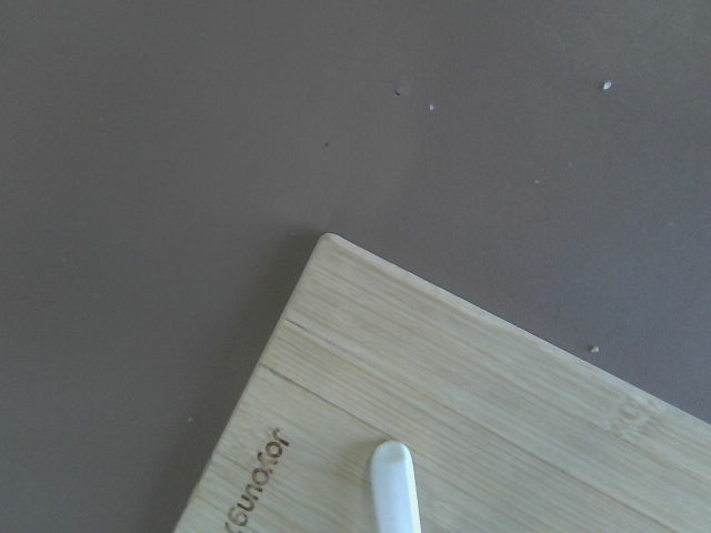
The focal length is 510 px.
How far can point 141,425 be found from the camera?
0.250 meters

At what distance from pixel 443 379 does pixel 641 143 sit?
12.7 centimetres

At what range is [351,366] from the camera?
21.6cm

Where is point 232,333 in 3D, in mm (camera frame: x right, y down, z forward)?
(-58, 32, 242)

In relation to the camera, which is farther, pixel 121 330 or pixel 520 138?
pixel 121 330

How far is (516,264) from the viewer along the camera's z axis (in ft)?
0.724

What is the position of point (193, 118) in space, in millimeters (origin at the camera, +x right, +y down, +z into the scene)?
(-77, -70, 243)

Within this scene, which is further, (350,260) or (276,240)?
(276,240)

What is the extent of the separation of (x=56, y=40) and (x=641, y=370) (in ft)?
1.024

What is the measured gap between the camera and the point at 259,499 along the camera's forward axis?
0.223m

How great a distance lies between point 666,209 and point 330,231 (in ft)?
0.463

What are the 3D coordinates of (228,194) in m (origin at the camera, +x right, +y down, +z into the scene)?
(-0.060, -0.033, 0.241)

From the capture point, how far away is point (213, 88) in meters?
0.241

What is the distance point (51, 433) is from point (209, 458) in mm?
85

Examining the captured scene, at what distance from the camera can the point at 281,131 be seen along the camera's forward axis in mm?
237

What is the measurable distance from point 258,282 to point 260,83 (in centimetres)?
9.2

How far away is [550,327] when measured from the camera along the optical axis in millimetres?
219

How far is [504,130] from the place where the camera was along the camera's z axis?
0.724ft

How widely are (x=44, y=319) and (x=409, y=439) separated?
190 millimetres

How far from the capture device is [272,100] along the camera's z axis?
0.237 metres
